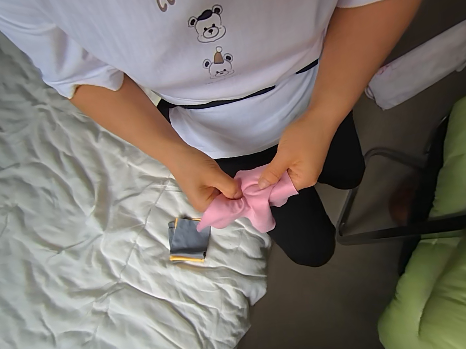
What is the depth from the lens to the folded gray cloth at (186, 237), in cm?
45.2
